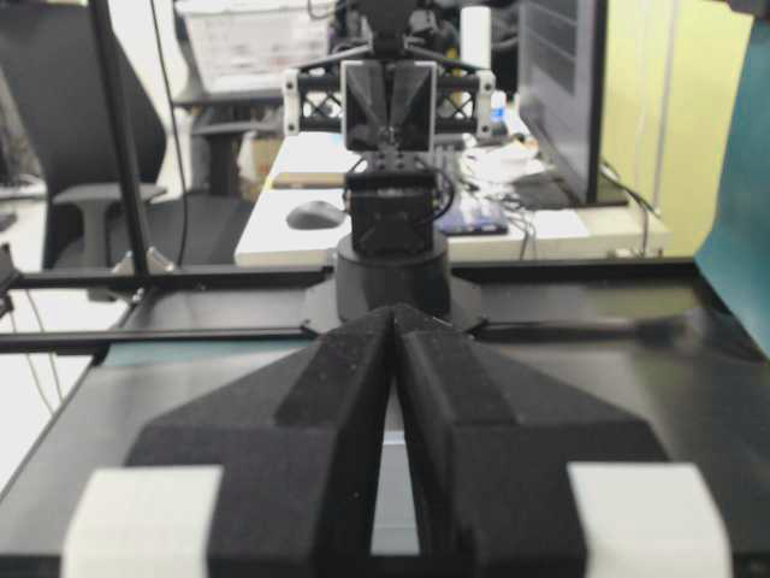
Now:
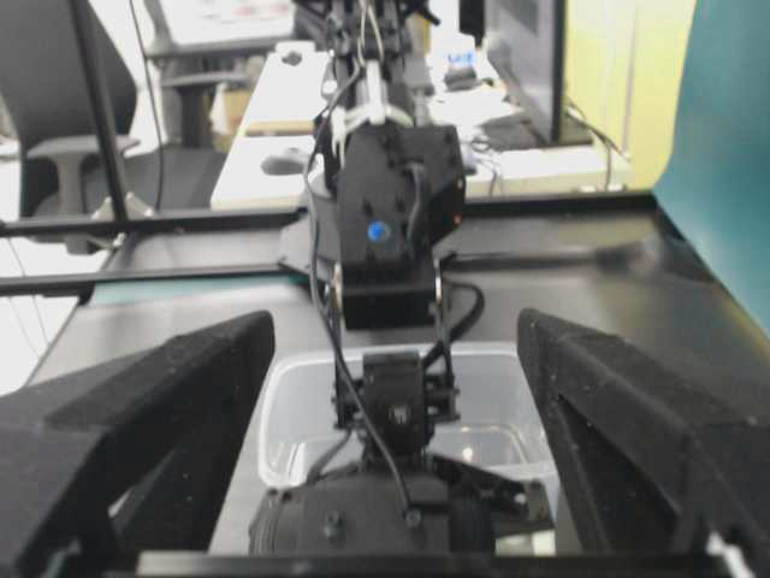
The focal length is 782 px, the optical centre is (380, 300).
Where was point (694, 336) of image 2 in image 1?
[745, 422]
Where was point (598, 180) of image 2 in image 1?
[634, 243]
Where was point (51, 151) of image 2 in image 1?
[76, 197]
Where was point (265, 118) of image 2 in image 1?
[293, 170]
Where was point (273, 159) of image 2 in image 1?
[300, 213]
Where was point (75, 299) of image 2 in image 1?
[88, 359]
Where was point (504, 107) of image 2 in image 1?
[535, 165]
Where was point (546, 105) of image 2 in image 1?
[582, 164]
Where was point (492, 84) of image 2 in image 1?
[523, 141]
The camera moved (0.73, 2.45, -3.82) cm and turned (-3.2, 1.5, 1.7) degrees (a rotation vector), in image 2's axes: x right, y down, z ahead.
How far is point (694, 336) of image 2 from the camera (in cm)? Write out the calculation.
In image 1: (745, 422)
Lens distortion: small
Without the rotation = (745, 422) rotated by (3.2, -1.5, -1.7) degrees = (721, 366)
Parallax in y = 366 − 336 = 30 px
Pixels from centre = 366 − 300 = 66 px
Depth = (focal length × move down − pixels from centre × move ahead) ÷ parallax = (782 × 2.45 − 66 × (-3.82)) ÷ 30 = (1915.9 − (-252.12)) ÷ 30 = 2168.02 ÷ 30 = 72.3 cm
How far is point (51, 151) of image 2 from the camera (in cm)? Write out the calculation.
In image 1: (76, 197)
Lens distortion: small
Without the rotation = (76, 197) rotated by (3.2, -1.5, -1.7) degrees = (46, 160)
Parallax in y = 160 − 151 = 9 px, too small to triangulate
Depth ≈ 150.5 cm
